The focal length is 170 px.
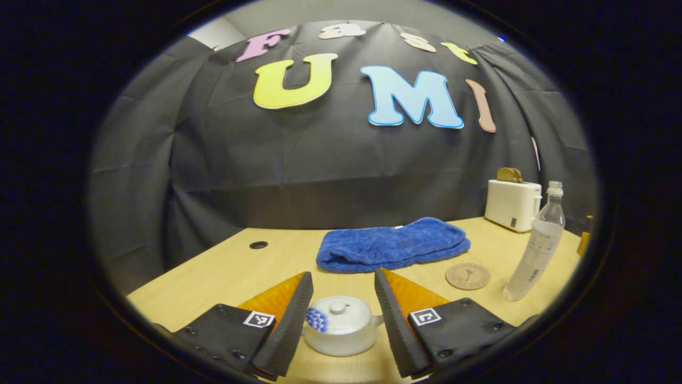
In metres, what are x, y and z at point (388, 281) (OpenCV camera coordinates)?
(0.038, 0.076, 0.116)

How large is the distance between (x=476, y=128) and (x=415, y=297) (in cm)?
78.1

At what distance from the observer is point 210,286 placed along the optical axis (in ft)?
0.725

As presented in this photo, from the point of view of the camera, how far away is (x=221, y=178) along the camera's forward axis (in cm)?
52.9

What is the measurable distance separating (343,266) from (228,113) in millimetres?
716

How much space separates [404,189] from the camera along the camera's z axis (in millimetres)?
552

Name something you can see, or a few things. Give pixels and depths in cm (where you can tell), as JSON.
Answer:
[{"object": "round cork coaster", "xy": [467, 277], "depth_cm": 22.0}, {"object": "water bottle", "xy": [536, 246]}, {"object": "table", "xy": [212, 277], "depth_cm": 25.4}, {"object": "folded blue towel", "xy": [394, 249], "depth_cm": 34.8}, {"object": "small white teapot", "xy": [341, 334]}]

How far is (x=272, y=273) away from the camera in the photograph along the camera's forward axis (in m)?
0.309

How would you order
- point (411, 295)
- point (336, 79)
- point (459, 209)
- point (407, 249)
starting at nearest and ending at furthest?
point (411, 295)
point (407, 249)
point (336, 79)
point (459, 209)

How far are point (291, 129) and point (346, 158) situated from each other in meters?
0.219

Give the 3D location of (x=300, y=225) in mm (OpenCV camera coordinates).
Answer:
(-141, 118, 584)

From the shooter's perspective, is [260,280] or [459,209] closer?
[260,280]

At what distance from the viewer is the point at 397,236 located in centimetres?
40.4

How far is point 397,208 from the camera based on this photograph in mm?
567

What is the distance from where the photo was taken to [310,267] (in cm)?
34.4

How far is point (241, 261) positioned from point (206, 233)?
406mm

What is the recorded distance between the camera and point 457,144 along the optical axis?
20.23 inches

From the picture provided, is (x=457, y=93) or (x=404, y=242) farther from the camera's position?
(x=457, y=93)
